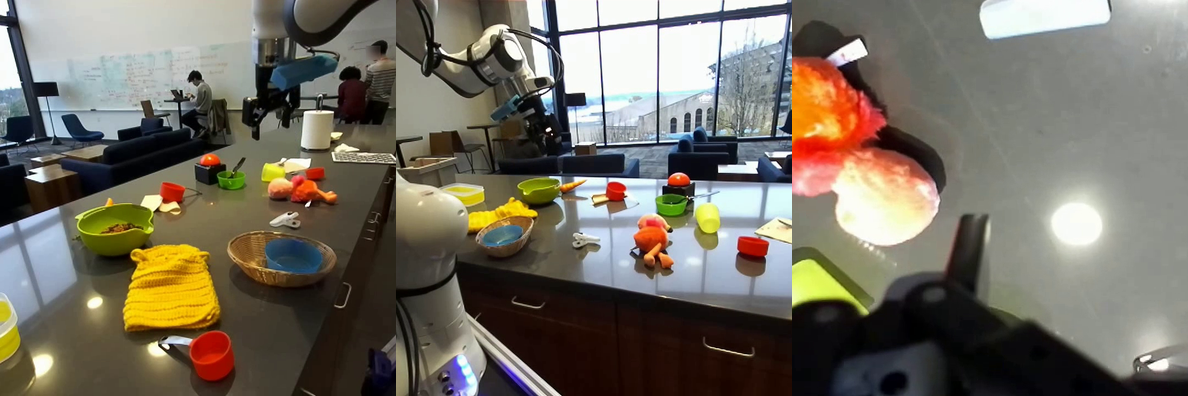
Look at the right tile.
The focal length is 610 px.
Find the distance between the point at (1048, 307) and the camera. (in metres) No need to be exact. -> I'd say 0.60 m.
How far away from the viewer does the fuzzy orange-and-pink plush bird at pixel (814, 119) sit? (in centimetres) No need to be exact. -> About 45 cm.
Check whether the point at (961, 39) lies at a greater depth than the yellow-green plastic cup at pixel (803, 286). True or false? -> false
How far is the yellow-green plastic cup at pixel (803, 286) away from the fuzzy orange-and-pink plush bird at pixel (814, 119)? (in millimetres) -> Close to 220 mm.
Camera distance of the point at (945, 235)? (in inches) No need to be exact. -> Roughly 22 in.
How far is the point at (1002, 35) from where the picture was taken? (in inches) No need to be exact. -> Somewhere near 17 in.
